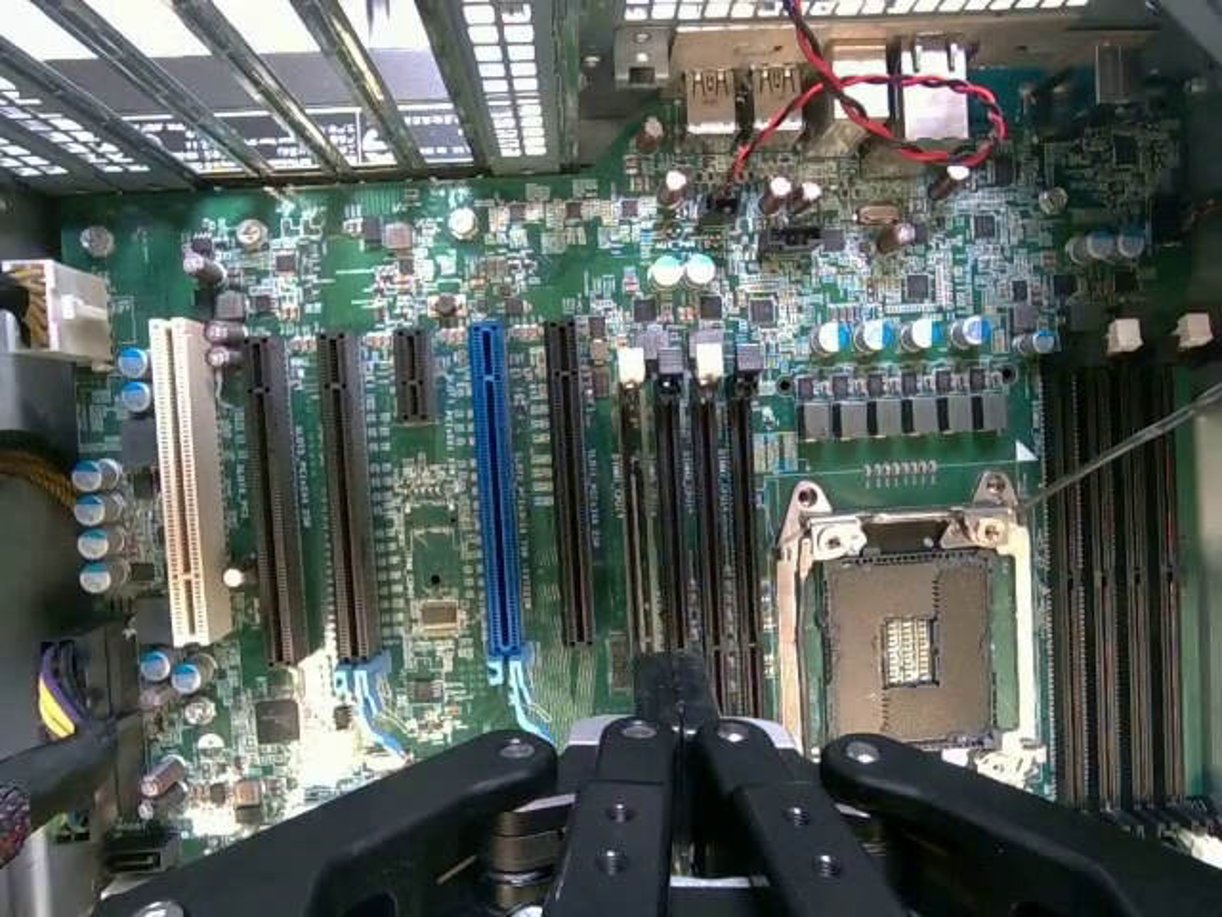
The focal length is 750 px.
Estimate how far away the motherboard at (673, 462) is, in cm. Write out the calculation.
Physical size ≈ 27.1 cm
Endpoints: (90, 504), (1045, 436)
Size in pixels = sqrt((1045 - 90)^2 + (504 - 436)^2) = 957 px
Distance = focal length * physical size / size in pixels = 750 * 27.1 / 957 = 21.2 cm
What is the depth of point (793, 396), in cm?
21.8
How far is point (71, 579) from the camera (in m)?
0.208
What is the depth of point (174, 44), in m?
0.139
